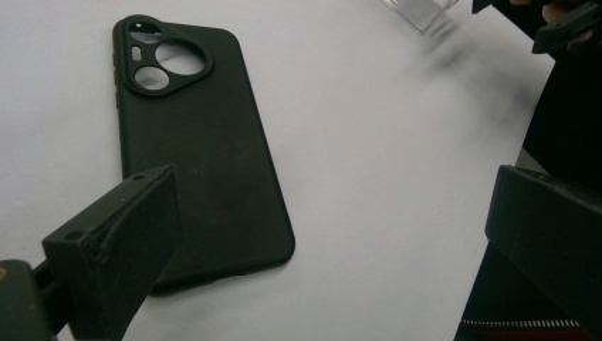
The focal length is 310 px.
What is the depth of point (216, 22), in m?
0.231
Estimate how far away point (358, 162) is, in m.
0.219
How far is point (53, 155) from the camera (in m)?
0.146
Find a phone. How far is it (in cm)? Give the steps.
Location: (198, 155)
Edge pixels: (122, 163), (261, 125)
Size in pixels = sqrt((261 - 122)^2 + (163 - 125)^2) = 144 px
Actual size ≈ 7.8 cm
Distance from the camera = focal length * actual size / size in pixels = 310 * 7.8 / 144 = 16.8 cm
